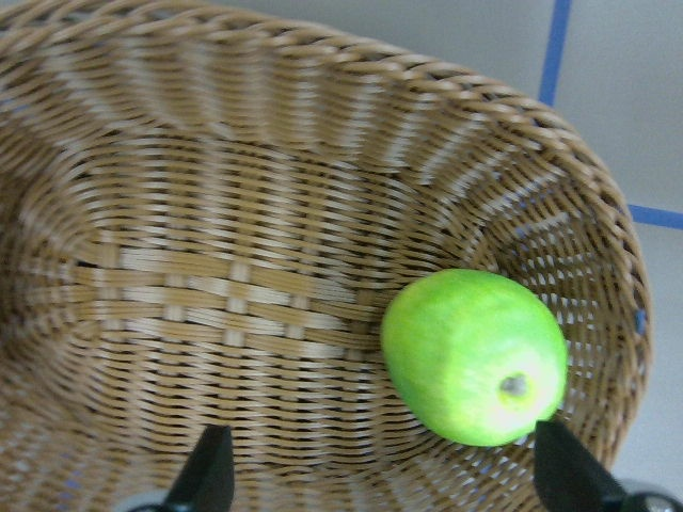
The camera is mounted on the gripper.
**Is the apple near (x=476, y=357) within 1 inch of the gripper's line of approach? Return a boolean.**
false

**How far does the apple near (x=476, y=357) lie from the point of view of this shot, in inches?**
8.3

